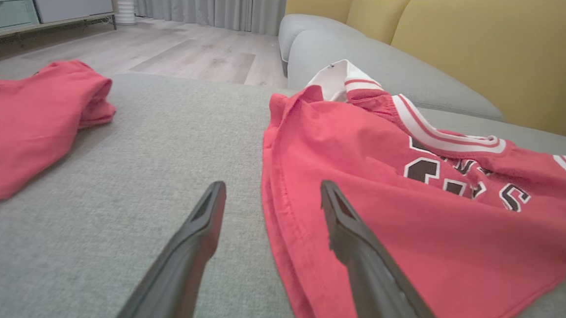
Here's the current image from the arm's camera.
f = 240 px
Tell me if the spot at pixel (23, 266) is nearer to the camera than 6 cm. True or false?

false

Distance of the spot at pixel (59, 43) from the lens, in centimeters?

173.2 cm

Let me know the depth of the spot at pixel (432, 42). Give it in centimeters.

111.9 cm

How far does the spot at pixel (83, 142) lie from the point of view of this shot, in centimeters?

21.4 cm

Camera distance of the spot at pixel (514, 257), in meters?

0.167 m

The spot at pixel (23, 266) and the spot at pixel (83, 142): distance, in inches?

4.9 in

